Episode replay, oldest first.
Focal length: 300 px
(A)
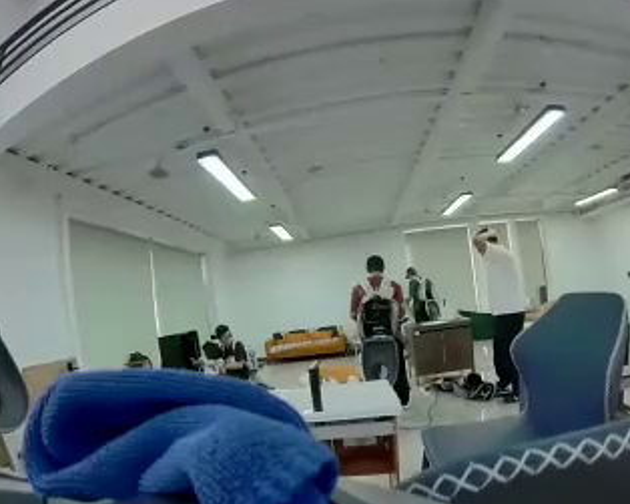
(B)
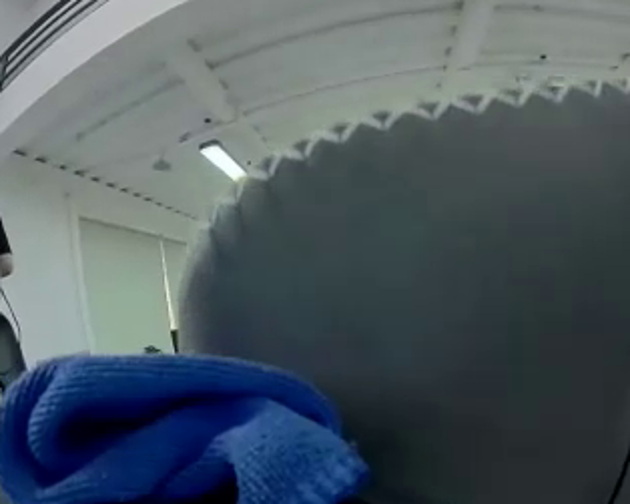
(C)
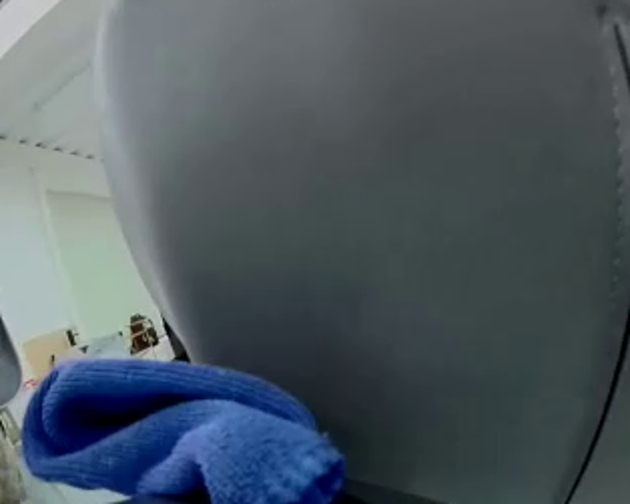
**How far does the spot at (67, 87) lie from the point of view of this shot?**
approximately 6.4 feet

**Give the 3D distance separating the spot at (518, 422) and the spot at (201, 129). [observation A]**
approximately 9.7 feet

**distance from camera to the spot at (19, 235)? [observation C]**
approximately 7.0 feet

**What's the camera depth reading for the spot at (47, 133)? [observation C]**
approximately 7.7 feet

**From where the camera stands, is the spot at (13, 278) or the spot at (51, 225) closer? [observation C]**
the spot at (13, 278)

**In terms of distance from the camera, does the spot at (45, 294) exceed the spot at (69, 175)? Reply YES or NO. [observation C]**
NO

